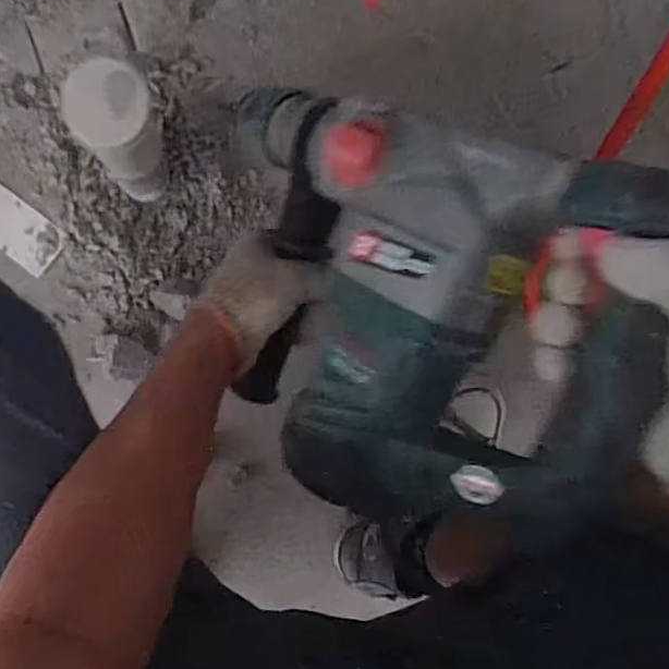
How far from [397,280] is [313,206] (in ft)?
0.391

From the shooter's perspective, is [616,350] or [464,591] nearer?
[616,350]

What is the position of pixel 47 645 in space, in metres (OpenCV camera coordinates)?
(-0.132, 0.143, 0.274)

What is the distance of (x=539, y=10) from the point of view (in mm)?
712

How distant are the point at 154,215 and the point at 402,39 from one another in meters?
0.318

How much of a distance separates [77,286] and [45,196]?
96 millimetres

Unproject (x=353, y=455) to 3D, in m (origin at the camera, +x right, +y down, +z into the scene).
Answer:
(0.011, 0.075, 0.396)

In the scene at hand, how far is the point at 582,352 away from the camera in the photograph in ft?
1.068

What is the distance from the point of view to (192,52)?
65.4cm

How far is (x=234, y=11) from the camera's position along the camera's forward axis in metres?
0.651

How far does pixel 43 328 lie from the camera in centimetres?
38.3

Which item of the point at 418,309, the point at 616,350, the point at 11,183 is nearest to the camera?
the point at 616,350

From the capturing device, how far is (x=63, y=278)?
25.58 inches

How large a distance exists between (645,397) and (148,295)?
19.40 inches

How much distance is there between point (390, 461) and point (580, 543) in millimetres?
108

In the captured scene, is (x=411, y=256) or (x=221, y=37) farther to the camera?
(x=221, y=37)

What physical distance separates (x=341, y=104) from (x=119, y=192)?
319mm

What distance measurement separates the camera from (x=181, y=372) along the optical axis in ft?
1.290

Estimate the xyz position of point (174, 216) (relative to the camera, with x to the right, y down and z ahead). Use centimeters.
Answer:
(-17.0, -12.5, 66.7)

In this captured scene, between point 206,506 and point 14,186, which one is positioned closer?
point 14,186

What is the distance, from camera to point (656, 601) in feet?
1.101

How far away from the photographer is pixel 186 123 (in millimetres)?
647

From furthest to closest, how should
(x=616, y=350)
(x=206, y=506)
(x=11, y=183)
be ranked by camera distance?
1. (x=206, y=506)
2. (x=11, y=183)
3. (x=616, y=350)
